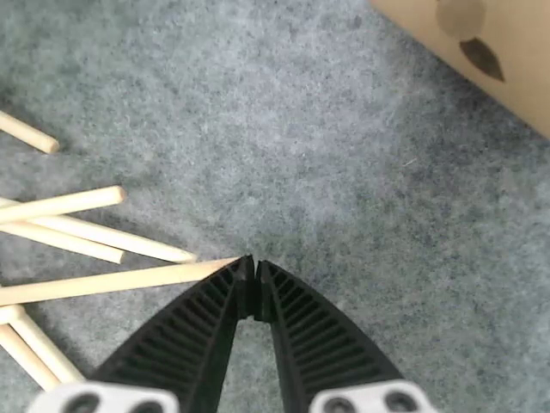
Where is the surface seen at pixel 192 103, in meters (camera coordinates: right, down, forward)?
(-0.033, -0.038, 0.142)

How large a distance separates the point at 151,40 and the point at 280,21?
0.158 ft

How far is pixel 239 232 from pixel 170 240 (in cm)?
2.4

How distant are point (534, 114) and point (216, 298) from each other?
0.102m

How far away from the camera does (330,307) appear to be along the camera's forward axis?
0.336ft

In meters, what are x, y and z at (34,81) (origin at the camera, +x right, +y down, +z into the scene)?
(-0.092, -0.047, 0.144)

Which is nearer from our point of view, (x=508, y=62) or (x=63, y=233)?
(x=508, y=62)

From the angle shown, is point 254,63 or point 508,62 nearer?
point 508,62

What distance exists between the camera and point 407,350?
132 mm

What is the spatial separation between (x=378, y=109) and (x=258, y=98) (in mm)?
44

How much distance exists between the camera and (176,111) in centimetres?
14.2

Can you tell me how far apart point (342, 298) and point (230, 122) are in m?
0.074

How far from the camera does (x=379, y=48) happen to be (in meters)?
0.141

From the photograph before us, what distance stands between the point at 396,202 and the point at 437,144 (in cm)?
2.5

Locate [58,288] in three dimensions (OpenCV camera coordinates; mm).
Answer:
(-77, 28, 133)

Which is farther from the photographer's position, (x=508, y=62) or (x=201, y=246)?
(x=201, y=246)

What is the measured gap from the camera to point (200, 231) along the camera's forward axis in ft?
0.449

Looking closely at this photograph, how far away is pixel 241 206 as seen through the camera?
0.450 feet

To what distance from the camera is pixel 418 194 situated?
13.6cm

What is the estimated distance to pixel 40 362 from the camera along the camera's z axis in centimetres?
13.0

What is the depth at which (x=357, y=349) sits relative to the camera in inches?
3.50
